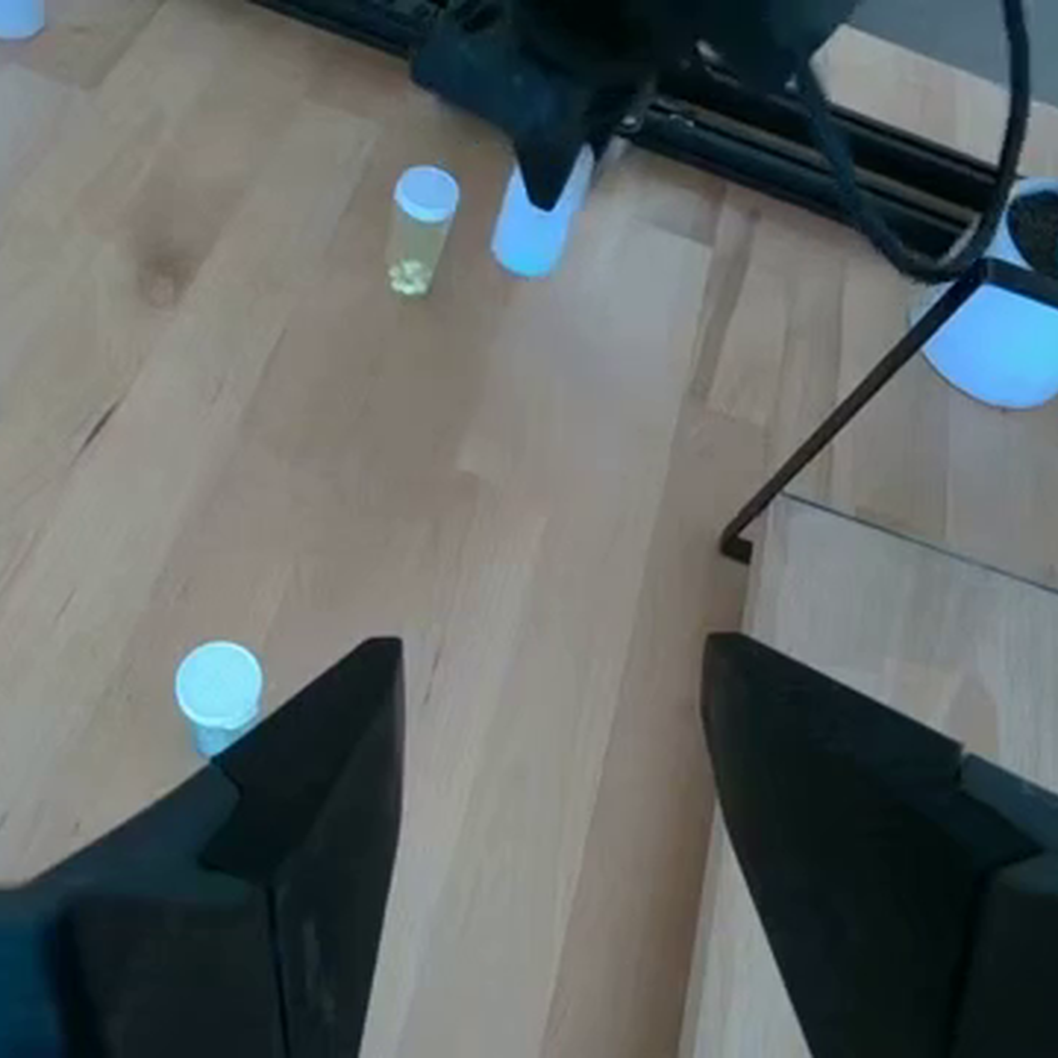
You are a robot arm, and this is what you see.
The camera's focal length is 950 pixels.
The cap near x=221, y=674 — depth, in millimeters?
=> 298 mm
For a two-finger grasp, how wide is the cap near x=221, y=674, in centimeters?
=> 2.6 cm
